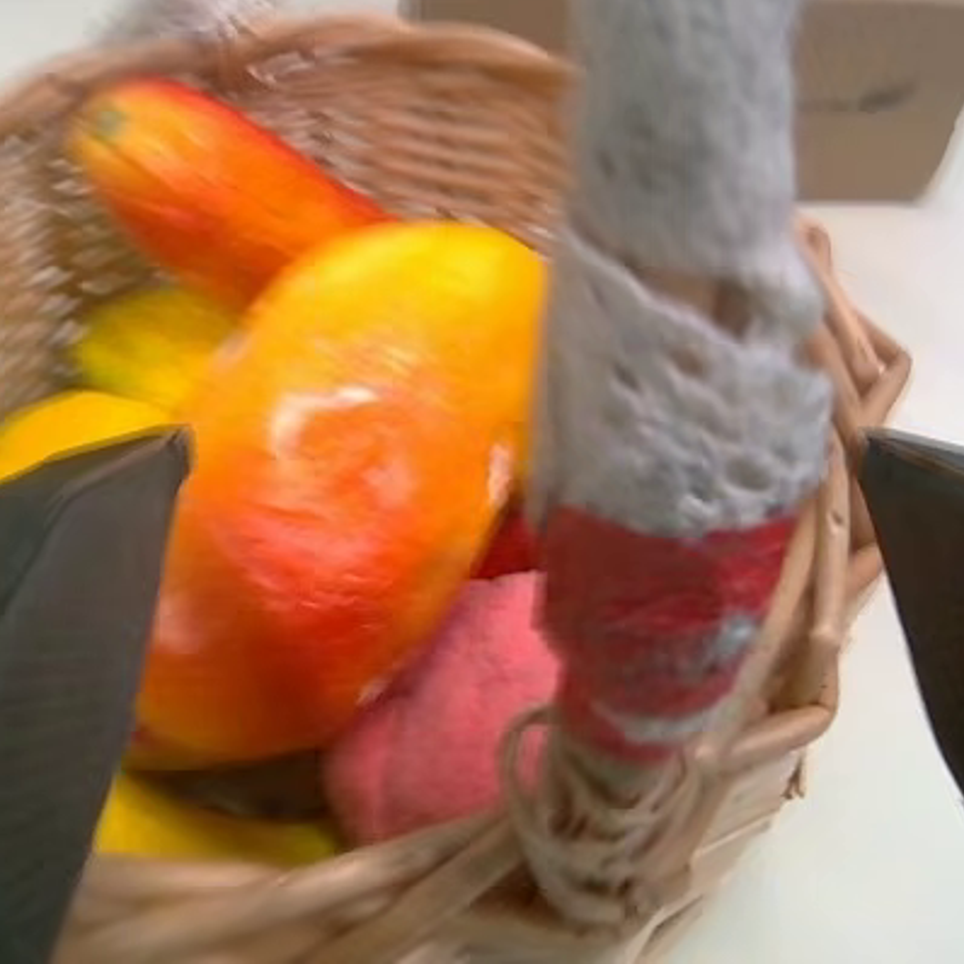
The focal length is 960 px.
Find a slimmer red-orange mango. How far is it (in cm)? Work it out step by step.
Pixel: (207, 192)
Opposite edges: (168, 268), (264, 129)
Size in pixels = √((264 - 168)² + (268 - 129)²) = 169 px
Physical size ≈ 3.9 cm
Depth = focal length × physical size / size in pixels = 960 × 3.9 / 169 = 22.2 cm
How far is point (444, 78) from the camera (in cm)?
25.2
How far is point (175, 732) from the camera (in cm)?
15.1
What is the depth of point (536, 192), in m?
0.255
